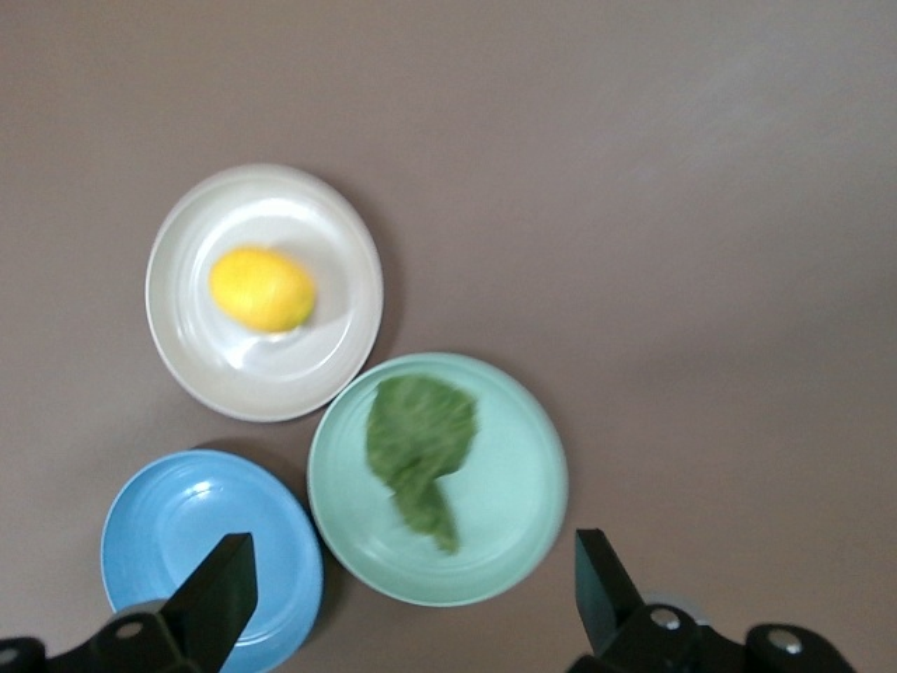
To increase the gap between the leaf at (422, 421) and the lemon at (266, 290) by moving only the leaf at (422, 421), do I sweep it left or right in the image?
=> Right.
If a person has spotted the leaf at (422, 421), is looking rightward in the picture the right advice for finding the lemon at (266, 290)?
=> No.
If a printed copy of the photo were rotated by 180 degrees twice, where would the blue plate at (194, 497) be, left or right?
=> Left.
